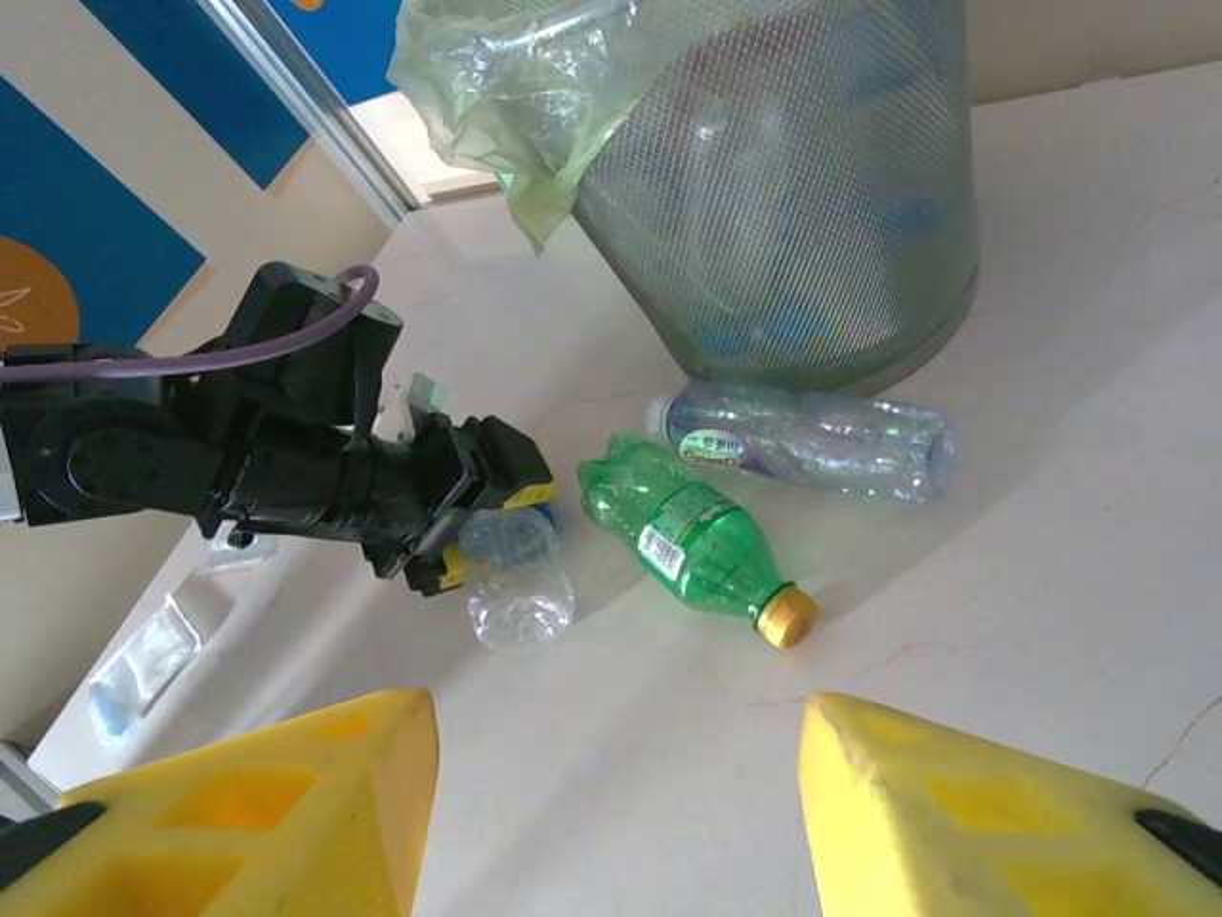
Along the camera's viewing axis, the upended green bottle is 39.6 cm out.
The overall length of the upended green bottle works out to 15.4 cm.
The estimated width of the upended green bottle is 5.6 cm.
